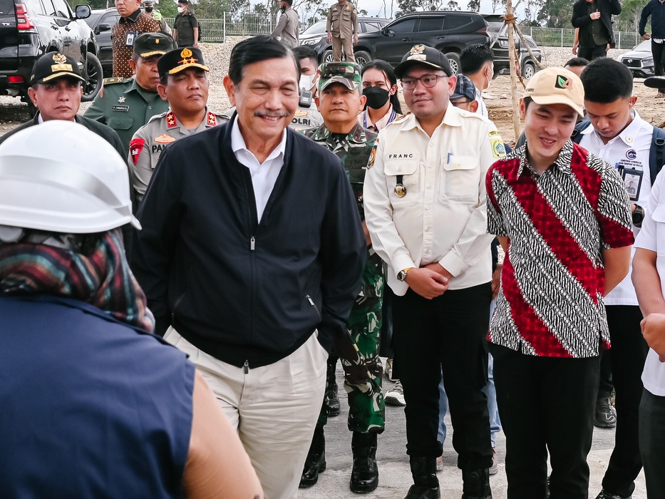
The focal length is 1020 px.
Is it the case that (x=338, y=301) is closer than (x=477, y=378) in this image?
Yes

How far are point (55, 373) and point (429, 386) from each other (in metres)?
3.12

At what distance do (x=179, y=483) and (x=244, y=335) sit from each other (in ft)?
5.33

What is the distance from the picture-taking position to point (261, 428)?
352 cm

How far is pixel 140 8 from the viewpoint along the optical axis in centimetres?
1096

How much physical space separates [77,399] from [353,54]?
20075 mm

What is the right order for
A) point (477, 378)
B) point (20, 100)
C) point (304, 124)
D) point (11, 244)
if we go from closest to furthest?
point (11, 244) < point (477, 378) < point (304, 124) < point (20, 100)

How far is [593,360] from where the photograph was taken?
368 centimetres

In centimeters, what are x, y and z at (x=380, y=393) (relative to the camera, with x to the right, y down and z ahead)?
(24, 69, 503)

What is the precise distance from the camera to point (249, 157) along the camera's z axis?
3.54 m

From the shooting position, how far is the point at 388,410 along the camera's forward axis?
20.2ft

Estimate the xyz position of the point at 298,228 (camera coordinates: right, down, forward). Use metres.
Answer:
(-0.11, -0.07, 3.48)

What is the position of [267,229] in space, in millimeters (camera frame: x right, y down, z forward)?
(-210, -70, 3446)

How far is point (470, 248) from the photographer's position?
14.4 ft

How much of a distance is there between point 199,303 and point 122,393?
1775mm

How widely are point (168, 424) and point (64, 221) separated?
1.22 feet

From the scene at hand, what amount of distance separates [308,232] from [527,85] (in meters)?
1.52

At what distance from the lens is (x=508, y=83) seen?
23314 mm

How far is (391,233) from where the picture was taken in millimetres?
4530

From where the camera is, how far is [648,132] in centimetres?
506

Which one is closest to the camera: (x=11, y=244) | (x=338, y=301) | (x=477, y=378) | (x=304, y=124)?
(x=11, y=244)

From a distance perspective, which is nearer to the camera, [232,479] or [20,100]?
[232,479]
